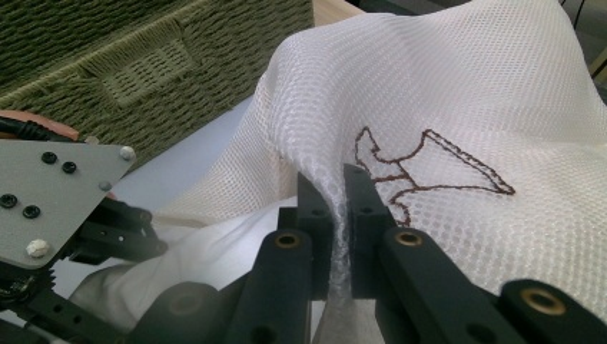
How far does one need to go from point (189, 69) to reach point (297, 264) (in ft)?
0.95

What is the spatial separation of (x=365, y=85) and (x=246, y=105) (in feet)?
0.71

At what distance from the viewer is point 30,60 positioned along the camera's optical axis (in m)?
0.42

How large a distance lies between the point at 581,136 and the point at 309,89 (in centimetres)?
20.5

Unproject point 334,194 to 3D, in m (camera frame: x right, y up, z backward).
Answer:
(0.009, -0.007, -0.091)

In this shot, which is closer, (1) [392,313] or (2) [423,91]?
(1) [392,313]

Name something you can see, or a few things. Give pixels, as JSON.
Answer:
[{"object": "mesh bag", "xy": [465, 92]}]

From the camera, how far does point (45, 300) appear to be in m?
0.14

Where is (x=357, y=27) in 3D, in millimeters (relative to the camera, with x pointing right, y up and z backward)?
(32, 85, -183)

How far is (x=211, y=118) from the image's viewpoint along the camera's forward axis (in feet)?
1.17

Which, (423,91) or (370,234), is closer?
(370,234)

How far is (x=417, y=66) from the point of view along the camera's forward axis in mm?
201

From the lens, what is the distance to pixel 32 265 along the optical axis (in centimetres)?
9.8

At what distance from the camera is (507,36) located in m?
0.21

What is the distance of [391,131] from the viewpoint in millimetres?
188

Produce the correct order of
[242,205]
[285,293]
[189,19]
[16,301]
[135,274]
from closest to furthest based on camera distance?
[285,293], [16,301], [135,274], [242,205], [189,19]

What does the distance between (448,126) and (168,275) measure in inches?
7.68

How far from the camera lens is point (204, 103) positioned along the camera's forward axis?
337 millimetres
